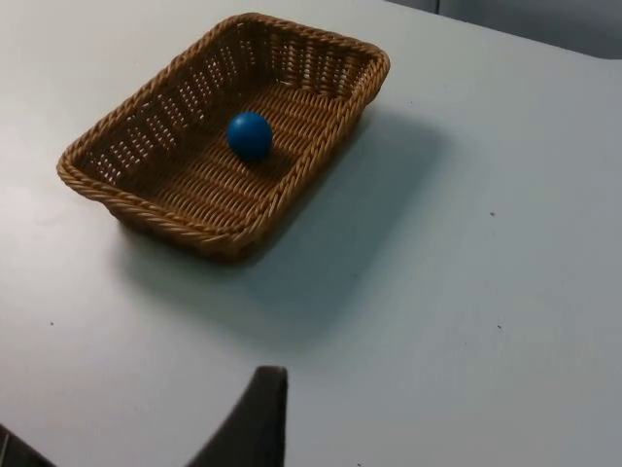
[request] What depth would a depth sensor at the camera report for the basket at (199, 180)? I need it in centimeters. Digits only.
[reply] 56.1
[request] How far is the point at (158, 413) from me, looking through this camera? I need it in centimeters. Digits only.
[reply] 41.7
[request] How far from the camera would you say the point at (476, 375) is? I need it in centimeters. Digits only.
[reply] 43.0
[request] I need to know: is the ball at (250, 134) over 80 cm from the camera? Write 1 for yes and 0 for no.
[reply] 0
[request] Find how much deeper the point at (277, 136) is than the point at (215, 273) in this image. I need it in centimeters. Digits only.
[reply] 10.4
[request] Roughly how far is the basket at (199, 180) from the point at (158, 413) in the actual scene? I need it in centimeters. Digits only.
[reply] 23.1
